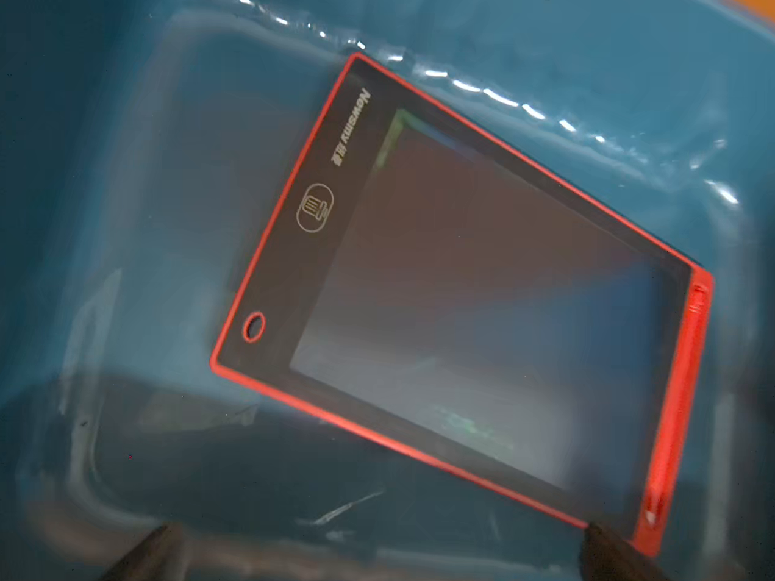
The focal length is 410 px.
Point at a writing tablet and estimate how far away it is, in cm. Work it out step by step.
Location: (475, 298)
Opposite edges: (428, 463), (555, 177)
Size in the image = sqrt((555 - 428)**2 + (463 - 177)**2) = 313 px
Physical size ~ 14.1 cm
Distance from the camera = focal length * physical size / size in the image = 410 * 14.1 / 313 = 18.5 cm
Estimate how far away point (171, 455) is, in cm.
15.0
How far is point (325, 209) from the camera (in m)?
0.169
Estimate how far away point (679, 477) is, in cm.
21.0
